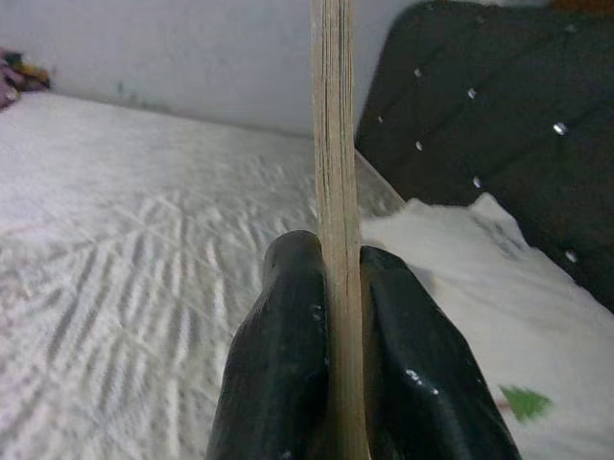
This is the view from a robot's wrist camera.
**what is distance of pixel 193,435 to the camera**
43.8 cm

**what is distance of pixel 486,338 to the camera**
52.1 cm

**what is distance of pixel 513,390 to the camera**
46.6 cm

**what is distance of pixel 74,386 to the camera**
45.2 cm

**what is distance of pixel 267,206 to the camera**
94.8 cm

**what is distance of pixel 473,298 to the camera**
56.9 cm

